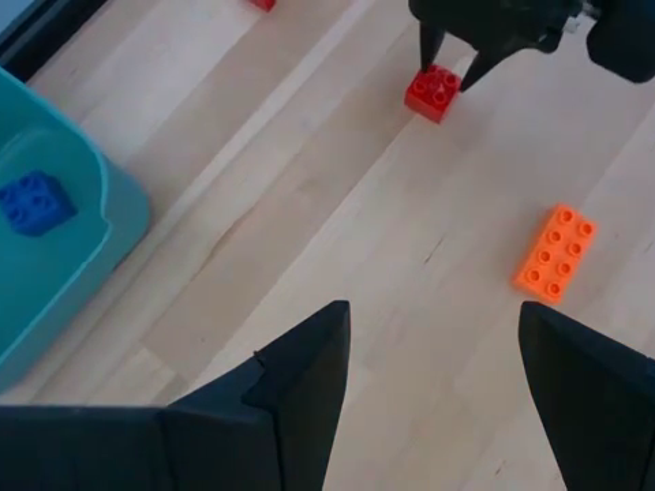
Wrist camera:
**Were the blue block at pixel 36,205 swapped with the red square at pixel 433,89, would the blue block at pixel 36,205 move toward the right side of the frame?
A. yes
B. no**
A

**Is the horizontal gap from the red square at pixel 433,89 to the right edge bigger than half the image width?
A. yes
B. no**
B

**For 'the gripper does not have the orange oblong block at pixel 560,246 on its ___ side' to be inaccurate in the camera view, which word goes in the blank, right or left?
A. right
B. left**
A

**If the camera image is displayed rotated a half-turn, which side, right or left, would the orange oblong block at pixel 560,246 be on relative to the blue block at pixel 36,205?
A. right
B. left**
B

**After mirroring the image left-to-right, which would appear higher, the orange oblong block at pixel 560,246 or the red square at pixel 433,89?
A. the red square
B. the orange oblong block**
A

